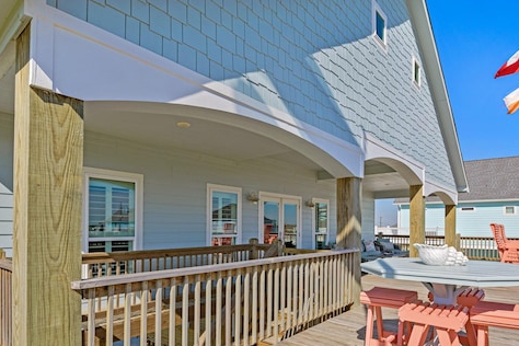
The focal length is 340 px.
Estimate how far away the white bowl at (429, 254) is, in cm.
324.0
